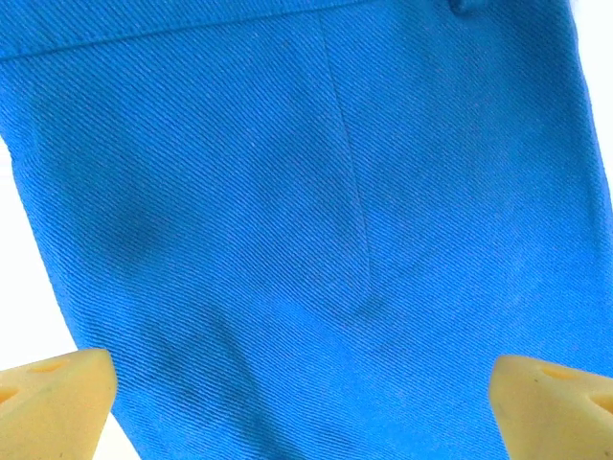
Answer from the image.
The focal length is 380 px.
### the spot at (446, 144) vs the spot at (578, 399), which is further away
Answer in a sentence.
Between the spot at (446, 144) and the spot at (578, 399), the more distant from the lens is the spot at (446, 144).

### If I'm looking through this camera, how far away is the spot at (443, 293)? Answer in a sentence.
From where the picture was taken, the spot at (443, 293) is about 0.153 m away.

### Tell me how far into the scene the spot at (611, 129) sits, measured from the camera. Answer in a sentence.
The estimated depth of the spot at (611, 129) from the camera is 0.178 m.

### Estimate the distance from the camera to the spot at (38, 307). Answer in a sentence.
Looking through the camera, the spot at (38, 307) is about 0.142 m away.

